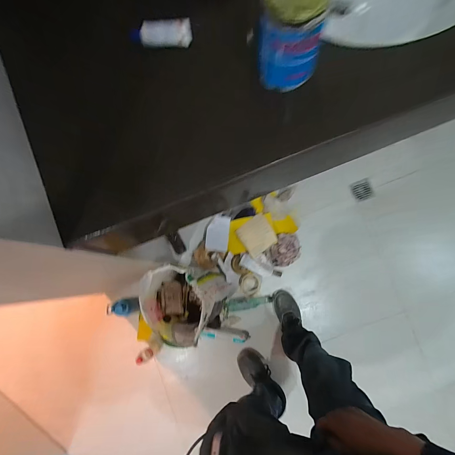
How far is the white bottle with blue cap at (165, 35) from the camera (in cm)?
49.7
